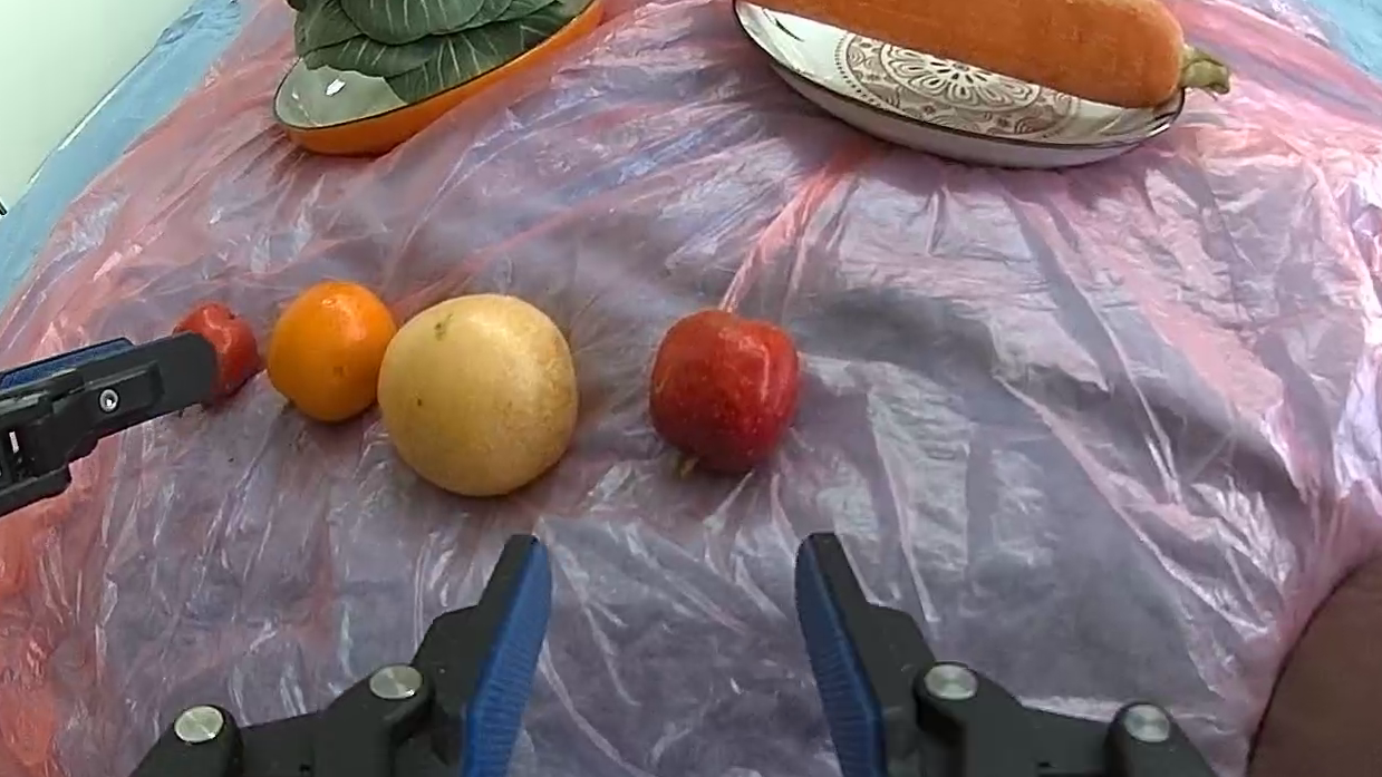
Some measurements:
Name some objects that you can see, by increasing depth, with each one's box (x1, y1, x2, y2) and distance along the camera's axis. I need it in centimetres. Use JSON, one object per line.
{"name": "red apple", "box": [650, 310, 800, 475], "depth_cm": 14.4}
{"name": "round yellow pear", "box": [378, 294, 578, 497], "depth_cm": 15.0}
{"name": "orange fruit", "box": [264, 282, 397, 423], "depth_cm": 17.5}

